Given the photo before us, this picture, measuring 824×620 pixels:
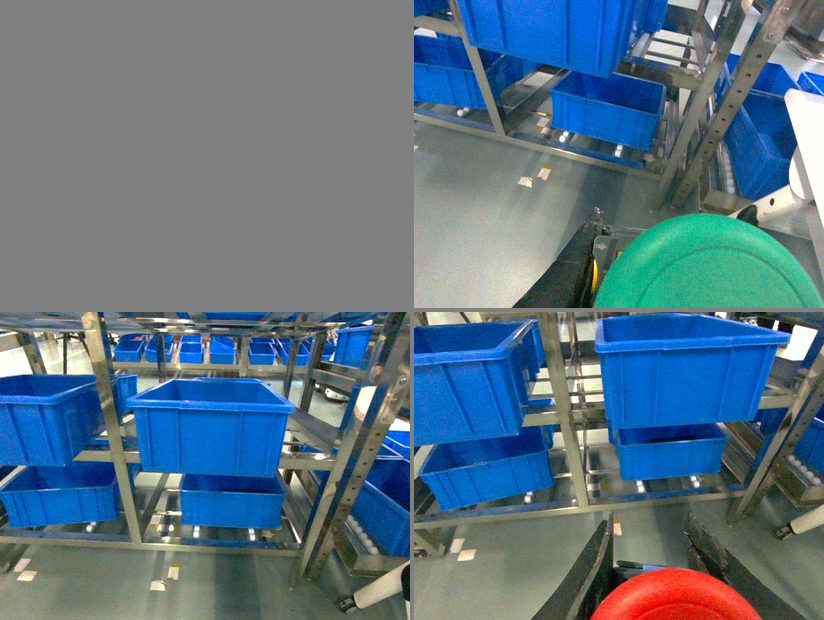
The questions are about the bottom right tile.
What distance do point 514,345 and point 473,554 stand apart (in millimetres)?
948

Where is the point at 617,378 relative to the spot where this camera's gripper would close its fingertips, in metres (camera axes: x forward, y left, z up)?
(0.379, 0.023, 0.195)

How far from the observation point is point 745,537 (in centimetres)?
114.6

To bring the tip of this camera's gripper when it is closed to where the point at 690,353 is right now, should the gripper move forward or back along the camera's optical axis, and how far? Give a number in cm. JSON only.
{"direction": "forward", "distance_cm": 36.1}

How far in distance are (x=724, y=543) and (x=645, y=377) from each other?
2.942 ft

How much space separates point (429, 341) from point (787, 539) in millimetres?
1523

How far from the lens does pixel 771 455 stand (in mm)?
877

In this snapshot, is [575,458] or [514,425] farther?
[575,458]

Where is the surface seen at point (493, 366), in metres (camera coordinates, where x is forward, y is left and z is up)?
(0.454, 0.231, 0.187)

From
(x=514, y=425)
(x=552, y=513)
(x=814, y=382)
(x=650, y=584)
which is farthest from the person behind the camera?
(x=552, y=513)

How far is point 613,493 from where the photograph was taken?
132.9 centimetres

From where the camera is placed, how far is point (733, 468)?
3.662ft

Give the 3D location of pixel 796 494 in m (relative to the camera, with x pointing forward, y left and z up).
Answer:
(0.925, -0.613, -0.080)

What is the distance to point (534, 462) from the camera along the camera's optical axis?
3.102ft

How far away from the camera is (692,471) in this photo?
1051mm

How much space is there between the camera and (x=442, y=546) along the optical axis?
109.6 centimetres

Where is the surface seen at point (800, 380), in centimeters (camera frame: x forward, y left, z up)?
(69.9, -47.4, 24.9)

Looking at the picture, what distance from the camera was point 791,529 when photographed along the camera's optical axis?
1078 mm

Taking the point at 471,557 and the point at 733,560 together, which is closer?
the point at 733,560

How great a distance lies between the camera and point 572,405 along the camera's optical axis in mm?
677

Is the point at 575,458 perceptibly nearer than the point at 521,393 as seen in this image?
No

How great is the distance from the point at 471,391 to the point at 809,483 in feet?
3.381

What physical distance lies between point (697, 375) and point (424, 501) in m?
1.097

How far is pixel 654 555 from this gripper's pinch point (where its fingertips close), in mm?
1052

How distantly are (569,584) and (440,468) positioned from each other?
44.95 inches

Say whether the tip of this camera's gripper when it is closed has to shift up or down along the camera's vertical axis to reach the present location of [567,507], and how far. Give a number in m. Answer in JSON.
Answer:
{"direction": "down", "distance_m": 0.106}

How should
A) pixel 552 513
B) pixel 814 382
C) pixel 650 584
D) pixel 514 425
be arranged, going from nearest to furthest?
pixel 650 584, pixel 514 425, pixel 814 382, pixel 552 513
